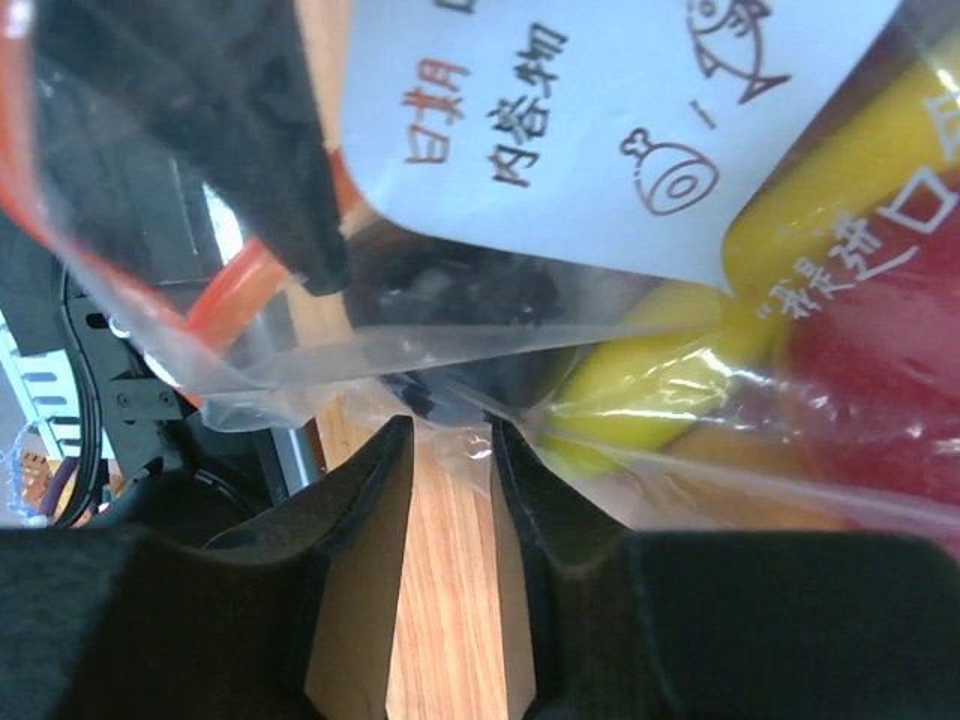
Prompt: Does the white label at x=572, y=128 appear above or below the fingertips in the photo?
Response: above

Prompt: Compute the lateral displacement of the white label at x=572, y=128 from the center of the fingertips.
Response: right by 1.9 centimeters

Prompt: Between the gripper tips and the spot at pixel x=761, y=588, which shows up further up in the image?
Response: the gripper tips

